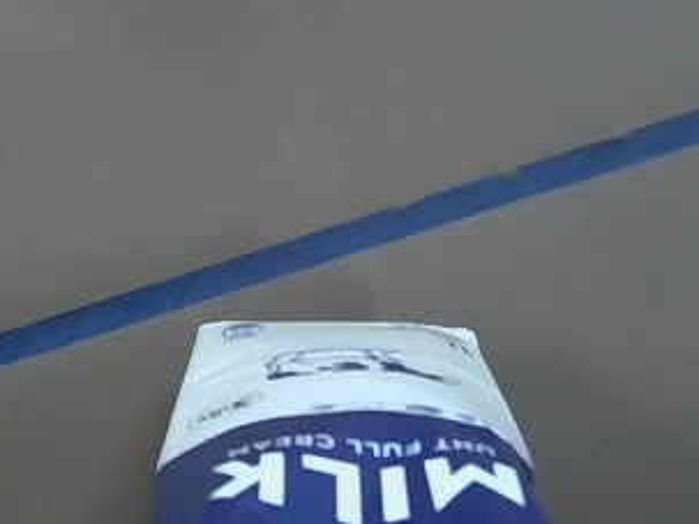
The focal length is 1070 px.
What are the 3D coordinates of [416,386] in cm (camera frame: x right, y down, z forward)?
(1.4, 2.6, 22.5)

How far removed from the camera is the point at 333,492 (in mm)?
193

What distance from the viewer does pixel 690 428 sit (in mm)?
328

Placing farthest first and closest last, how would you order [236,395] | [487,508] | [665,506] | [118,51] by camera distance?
[665,506], [118,51], [236,395], [487,508]

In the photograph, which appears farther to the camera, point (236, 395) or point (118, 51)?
point (118, 51)

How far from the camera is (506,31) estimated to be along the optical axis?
312 millimetres

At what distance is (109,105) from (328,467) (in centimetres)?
15.5

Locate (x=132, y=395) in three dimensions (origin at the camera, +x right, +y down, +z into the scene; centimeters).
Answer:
(-6.5, 4.0, 32.1)

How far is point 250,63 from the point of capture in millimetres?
310

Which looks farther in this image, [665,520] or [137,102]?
[665,520]

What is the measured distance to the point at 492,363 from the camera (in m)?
0.324

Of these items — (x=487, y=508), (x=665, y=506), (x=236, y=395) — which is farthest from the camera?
(x=665, y=506)

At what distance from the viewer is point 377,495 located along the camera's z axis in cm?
19.3

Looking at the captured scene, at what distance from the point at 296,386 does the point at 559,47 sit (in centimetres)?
14.4

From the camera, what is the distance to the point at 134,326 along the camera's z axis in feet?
1.044

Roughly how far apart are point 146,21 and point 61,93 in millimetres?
33

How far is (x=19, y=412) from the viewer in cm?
32.0

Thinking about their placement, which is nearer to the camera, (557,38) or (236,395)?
(236,395)

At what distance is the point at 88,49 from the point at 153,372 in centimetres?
9.8

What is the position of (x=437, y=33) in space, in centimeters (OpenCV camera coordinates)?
(2.5, -6.6, 31.1)

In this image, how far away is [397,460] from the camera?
0.201m

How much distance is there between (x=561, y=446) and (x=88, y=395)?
14.2 cm

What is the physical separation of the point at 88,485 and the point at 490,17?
0.183 m
